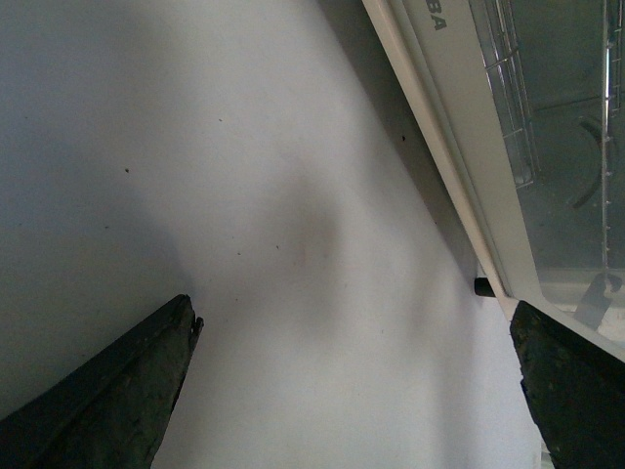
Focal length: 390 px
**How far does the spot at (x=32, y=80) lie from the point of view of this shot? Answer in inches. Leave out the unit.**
3.1

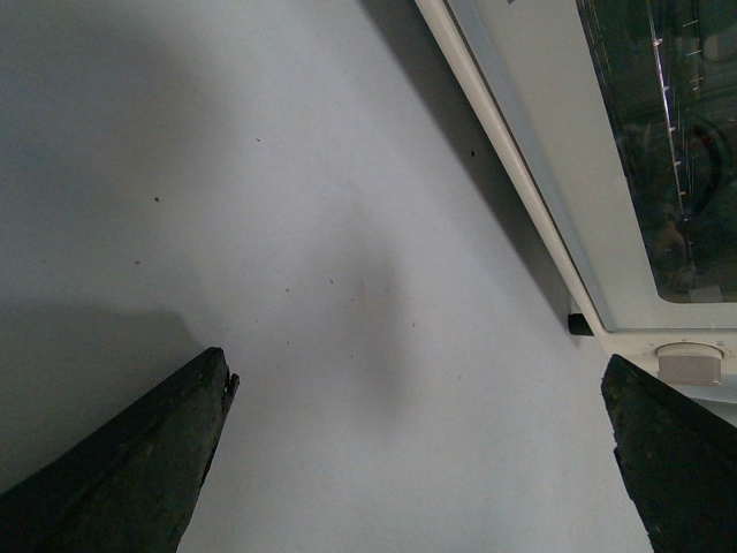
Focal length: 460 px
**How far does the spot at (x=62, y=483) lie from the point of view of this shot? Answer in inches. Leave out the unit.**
2.4

